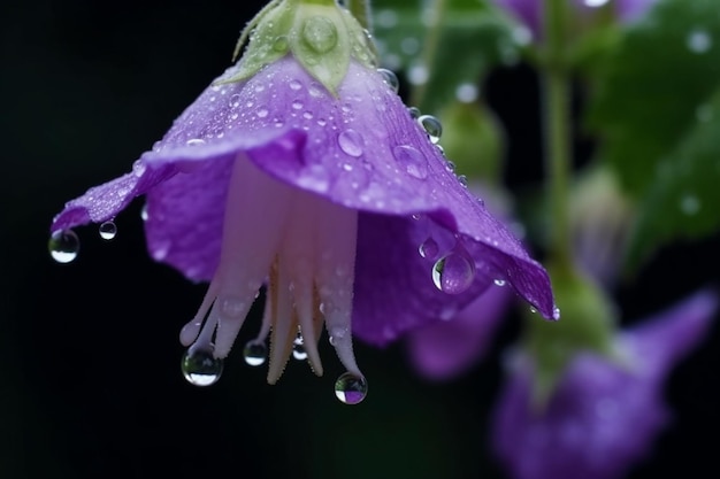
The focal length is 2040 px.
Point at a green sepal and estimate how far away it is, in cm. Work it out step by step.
Pixel: (568, 331)
Edge pixels: (533, 402), (591, 280)
Apparent size = sqrt((591 - 533)**2 + (402 - 280)**2) = 135 px
Actual size ~ 1.4 cm
Distance = focal length * actual size / apparent size = 2040 * 1.4 / 135 = 21.2 cm
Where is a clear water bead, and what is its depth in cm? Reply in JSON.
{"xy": [453, 272], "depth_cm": 13.3}
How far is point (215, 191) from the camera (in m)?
0.151
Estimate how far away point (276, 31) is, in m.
0.143
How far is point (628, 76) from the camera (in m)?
0.177
